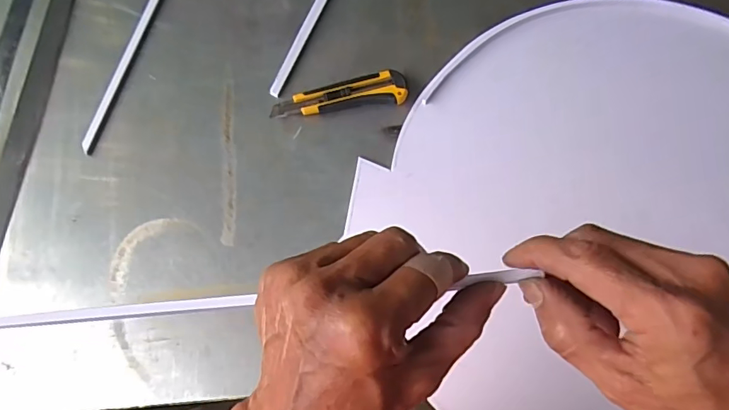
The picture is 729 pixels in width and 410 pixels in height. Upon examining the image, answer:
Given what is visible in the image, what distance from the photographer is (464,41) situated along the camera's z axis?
617mm

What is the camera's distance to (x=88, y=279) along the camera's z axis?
0.551m

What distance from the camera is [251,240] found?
0.559m

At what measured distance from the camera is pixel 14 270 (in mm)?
562

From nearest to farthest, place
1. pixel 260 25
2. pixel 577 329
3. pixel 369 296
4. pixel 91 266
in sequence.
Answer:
pixel 369 296, pixel 577 329, pixel 91 266, pixel 260 25

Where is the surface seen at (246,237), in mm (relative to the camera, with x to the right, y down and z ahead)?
(-137, 38, 561)

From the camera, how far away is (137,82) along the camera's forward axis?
603 millimetres

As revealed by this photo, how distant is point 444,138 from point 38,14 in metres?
0.533

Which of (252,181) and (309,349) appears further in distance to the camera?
(252,181)

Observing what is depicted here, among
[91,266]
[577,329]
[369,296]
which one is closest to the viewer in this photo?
[369,296]

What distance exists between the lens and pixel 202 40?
0.614 m

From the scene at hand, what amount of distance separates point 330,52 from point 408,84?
10.7 centimetres

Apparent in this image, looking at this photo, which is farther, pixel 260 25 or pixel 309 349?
pixel 260 25

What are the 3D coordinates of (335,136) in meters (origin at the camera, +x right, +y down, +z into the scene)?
(-0.035, -0.082, 0.582)

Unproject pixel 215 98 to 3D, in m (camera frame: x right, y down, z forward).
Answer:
(-0.182, -0.130, 0.595)

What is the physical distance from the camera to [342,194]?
22.22 inches

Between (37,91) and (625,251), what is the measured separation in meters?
0.668

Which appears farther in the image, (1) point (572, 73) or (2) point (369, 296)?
(1) point (572, 73)

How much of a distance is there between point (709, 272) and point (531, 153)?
1.295 ft

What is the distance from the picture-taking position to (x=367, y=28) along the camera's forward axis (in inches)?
24.23

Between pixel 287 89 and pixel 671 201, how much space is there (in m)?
0.472

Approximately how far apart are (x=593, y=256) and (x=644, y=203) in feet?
1.369

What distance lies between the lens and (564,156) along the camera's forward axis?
584 mm
